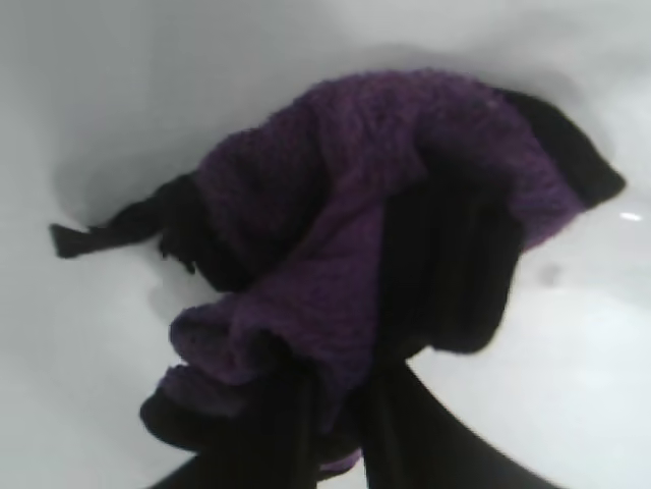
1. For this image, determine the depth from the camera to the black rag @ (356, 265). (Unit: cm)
10.1cm
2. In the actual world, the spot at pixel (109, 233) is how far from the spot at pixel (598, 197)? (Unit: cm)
12.4cm
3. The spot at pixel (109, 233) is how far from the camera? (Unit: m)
0.146m
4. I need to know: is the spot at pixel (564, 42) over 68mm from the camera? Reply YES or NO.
YES
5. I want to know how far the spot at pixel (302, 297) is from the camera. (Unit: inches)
3.9in
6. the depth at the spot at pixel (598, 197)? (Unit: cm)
11.4cm
